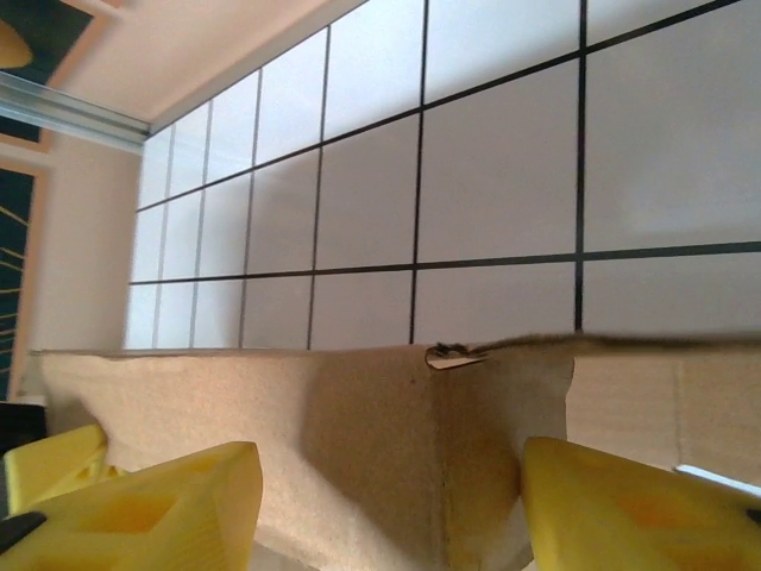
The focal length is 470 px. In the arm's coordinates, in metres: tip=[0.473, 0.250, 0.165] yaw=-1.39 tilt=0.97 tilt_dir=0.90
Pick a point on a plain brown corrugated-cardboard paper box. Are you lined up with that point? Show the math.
Plain brown corrugated-cardboard paper box: pixel (389, 446)
Where the gripper would land if lowered vertically: (390, 463)
Gap right in the picture ≈ 0.005 m
Gap up in the picture ≈ 0.004 m
Picture right, in the arm's axes = (cos(yaw), sin(yaw)) = (cos(-1.39), sin(-1.39)) = (0.180, -0.984)
Picture up, in the arm's axes = (-sin(yaw), cos(yaw)) = (0.984, 0.180)
Move = gap right × picture right + gap up × picture up = 0.005 × (0.180, -0.984) + 0.004 × (0.984, 0.180) = (0.005, -0.004) m
New position = tip + move = (0.473, 0.250) + (0.005, -0.004) = (0.478, 0.246) m
Distance to move = √(0.005² + (-0.004)²) = 0.006 m
Lined up (within 0.02 m)? 0.006 < 0.02, so yes
